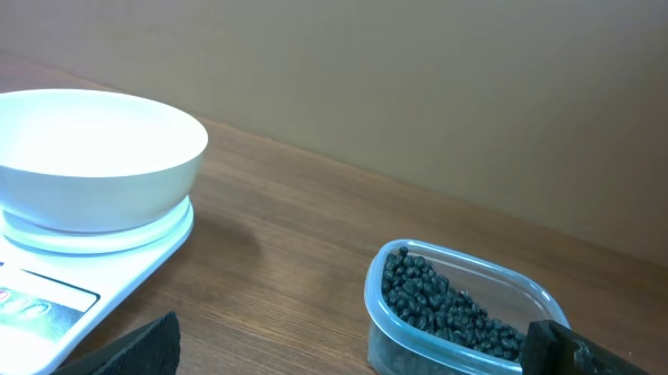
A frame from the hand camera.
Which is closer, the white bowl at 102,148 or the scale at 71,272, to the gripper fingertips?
The scale.

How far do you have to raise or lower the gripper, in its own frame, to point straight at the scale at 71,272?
8.5 cm down.

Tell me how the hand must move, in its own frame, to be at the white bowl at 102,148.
25.3 cm to the left / 2.8 cm down / 27.3 cm forward.

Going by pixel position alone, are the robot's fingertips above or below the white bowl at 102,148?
Below.

